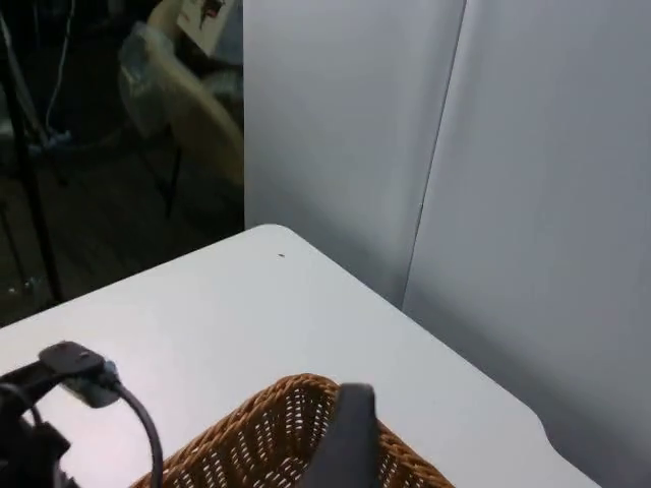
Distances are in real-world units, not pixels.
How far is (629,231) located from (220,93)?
4.843ft

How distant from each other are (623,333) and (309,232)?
0.555 meters

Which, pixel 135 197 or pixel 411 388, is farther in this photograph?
pixel 135 197

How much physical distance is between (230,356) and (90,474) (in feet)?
0.680

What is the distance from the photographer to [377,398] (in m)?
0.733

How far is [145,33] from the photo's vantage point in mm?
1858

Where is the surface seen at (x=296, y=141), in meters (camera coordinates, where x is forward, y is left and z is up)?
(1.018, 0.046, 0.198)

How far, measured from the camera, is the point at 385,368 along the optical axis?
2.538 feet

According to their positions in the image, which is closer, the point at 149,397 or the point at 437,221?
the point at 149,397

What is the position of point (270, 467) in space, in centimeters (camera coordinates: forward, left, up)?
(57.0, 5.0, -18.8)

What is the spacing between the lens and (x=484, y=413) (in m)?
0.734

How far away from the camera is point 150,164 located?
2.718m

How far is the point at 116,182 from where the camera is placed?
257.7 cm

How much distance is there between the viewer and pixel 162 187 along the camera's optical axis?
256.1cm

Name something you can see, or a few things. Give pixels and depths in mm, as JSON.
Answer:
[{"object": "grey wall", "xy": [509, 183], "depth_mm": 722}]

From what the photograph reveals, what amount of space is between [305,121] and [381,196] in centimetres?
18.6

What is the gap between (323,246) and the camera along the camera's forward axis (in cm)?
106.6

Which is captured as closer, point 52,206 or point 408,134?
point 408,134
